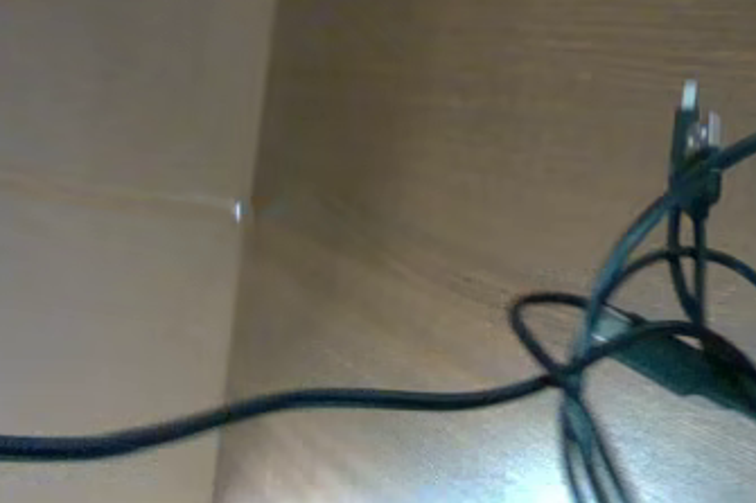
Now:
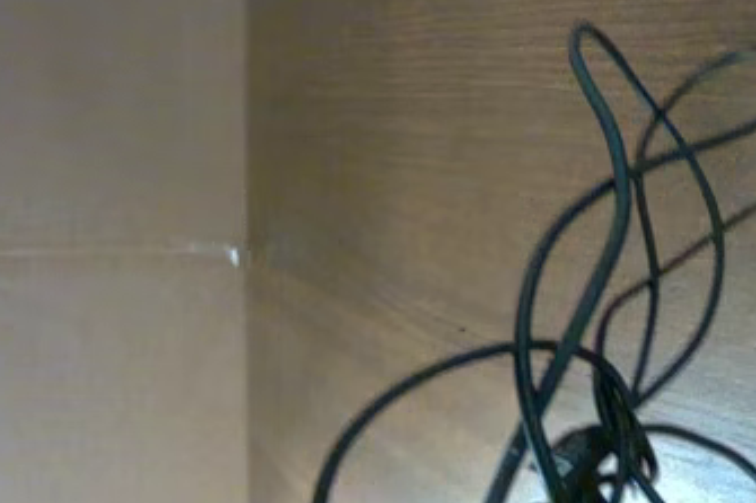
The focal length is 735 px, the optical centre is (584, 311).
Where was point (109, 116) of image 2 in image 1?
[138, 63]
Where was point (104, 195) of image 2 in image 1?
[123, 136]
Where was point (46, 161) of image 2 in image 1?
[73, 96]
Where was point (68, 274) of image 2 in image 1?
[78, 205]
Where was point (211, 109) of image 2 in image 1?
[231, 71]
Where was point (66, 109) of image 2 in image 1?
[99, 51]
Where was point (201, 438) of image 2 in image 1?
[179, 381]
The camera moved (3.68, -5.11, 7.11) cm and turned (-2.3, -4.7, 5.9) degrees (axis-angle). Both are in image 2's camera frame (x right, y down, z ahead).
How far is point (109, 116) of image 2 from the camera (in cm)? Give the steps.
In image 1: (138, 63)
Lens distortion: small
Corrected for the turn = (138, 63) rotated by (2.3, 4.7, -5.9) degrees = (188, 85)
Shift in x = 188 − 109 = 79 px
Pixels from centre = 188 − 584 = -396 px
Depth = (focal length × move right − pixels from centre × move ahead) / shift = (735 × 3.68 − (-396) × 7.11) / 79 = (2704.8 − (-2815.56)) / 79 = 5520.36 / 79 = 69.9 cm
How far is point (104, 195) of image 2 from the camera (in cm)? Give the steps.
In image 1: (123, 136)
Lens distortion: small
Corrected for the turn = (123, 136) rotated by (2.3, 4.7, -5.9) degrees = (183, 157)
Shift in x = 183 − 104 = 79 px
Pixels from centre = 183 − 584 = -401 px
Depth = (focal length × move right − pixels from centre × move ahead) / shift = (735 × 3.68 − (-401) × 7.11) / 79 = (2704.8 − (-2851.11)) / 79 = 5555.91 / 79 = 70.3 cm
